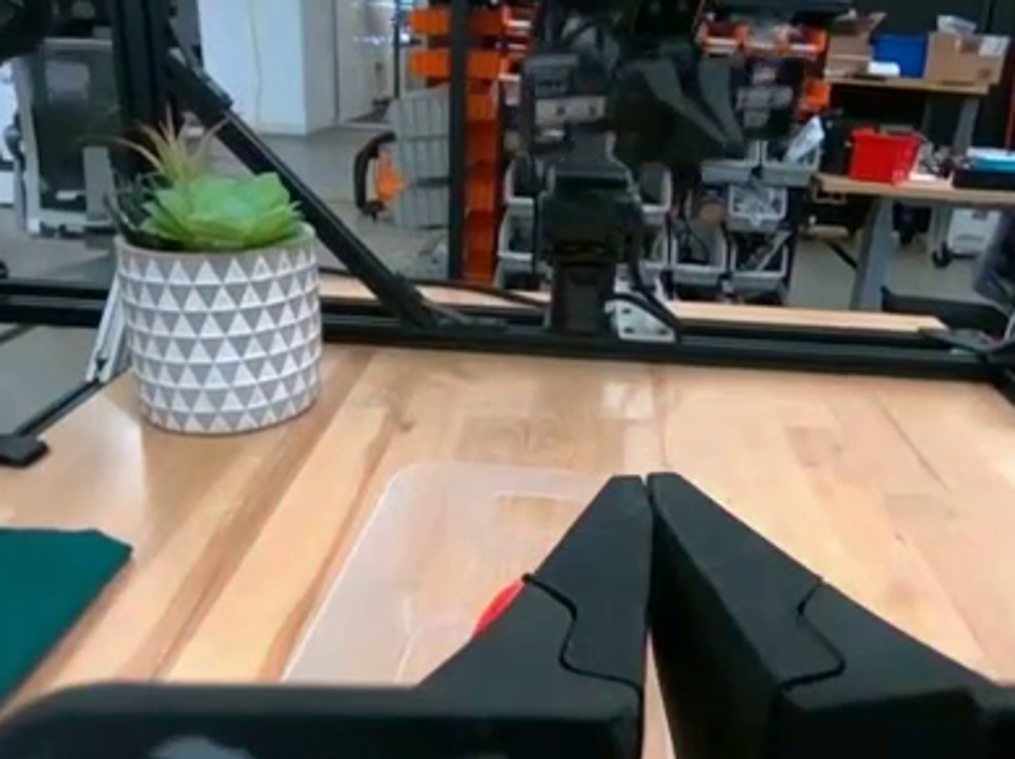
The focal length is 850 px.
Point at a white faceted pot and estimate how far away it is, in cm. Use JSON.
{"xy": [223, 306], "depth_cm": 54.8}
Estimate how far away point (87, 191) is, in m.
3.150
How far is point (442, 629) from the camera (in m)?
0.410
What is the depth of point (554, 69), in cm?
49.3
